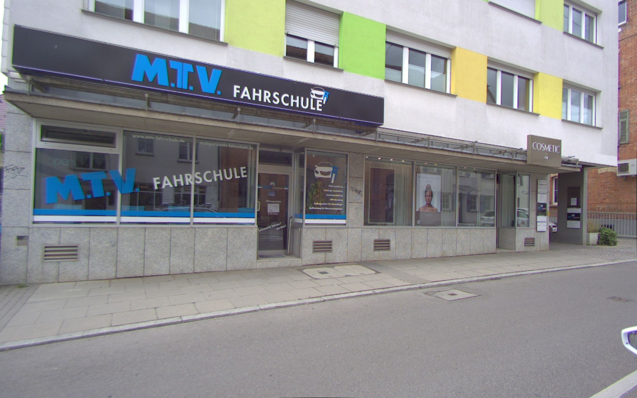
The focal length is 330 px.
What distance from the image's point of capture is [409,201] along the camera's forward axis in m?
8.89

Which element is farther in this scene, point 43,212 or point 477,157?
point 477,157

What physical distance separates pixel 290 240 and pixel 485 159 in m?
5.76

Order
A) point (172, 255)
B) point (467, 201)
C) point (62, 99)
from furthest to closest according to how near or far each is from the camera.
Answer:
point (467, 201)
point (172, 255)
point (62, 99)

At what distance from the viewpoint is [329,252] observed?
313 inches

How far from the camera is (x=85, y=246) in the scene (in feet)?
19.4

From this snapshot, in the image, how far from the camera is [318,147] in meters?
7.87

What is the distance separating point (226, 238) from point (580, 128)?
43.4 feet

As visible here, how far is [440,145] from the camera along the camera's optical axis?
8070mm

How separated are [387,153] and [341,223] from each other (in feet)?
7.19

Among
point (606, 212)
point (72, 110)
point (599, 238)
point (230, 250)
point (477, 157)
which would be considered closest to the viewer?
point (72, 110)

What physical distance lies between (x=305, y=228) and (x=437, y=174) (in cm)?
468

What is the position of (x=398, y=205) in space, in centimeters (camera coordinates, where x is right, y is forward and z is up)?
(230, 971, -12)

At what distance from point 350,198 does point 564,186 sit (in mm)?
11529

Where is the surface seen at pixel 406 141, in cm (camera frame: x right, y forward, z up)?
(201, 765, 134)

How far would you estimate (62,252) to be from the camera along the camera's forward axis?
5.80m

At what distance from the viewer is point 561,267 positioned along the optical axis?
8.28 m

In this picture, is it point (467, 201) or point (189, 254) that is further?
point (467, 201)

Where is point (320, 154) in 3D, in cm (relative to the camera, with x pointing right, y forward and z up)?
(-1, 927, 129)

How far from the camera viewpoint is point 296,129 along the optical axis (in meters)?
6.53

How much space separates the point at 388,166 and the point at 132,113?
625 cm

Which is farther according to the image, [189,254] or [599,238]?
[599,238]

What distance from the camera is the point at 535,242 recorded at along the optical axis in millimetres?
11232
